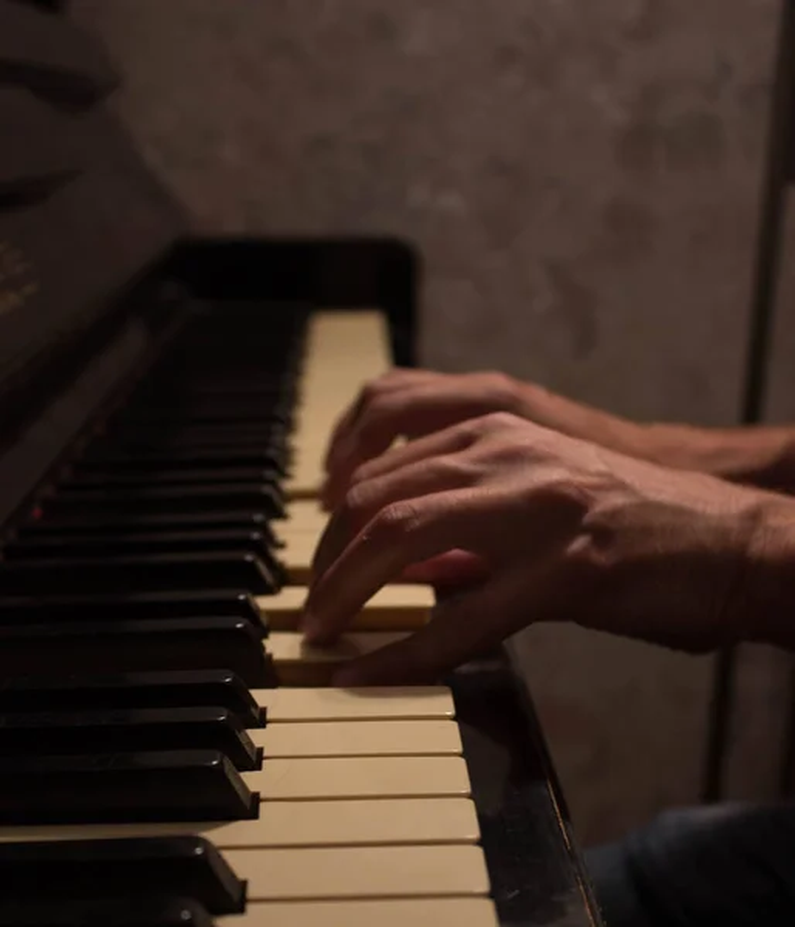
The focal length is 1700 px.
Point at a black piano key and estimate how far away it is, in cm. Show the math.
Position in the image: (150, 524)
Endpoints: (17, 530), (268, 521)
Apparent span = sqrt((268 - 17)^2 + (530 - 521)^2) = 251 px
Real span ≈ 9.3 cm
Depth = focal length * real span / apparent span = 1700 * 9.3 / 251 = 63.0 cm
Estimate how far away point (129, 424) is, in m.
0.76
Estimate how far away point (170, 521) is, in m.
0.63
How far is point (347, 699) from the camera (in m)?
0.53
